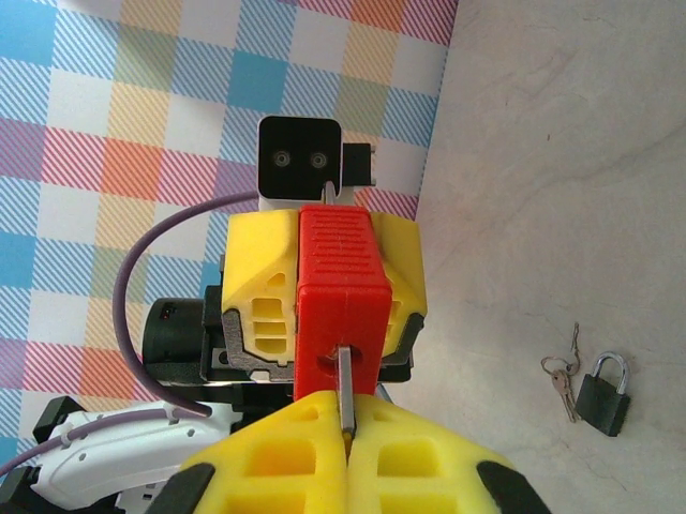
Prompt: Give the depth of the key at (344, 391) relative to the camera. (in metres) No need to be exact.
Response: 0.08 m

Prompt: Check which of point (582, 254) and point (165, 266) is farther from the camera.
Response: point (165, 266)

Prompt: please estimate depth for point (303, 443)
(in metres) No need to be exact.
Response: 0.07 m

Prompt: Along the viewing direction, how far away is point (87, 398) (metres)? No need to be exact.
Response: 0.72 m

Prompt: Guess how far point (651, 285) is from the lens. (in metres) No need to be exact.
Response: 0.26 m

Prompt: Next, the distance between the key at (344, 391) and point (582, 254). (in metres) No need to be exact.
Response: 0.31 m

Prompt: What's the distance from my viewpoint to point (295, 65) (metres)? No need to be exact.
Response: 0.69 m

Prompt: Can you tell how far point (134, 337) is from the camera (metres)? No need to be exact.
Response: 0.71 m

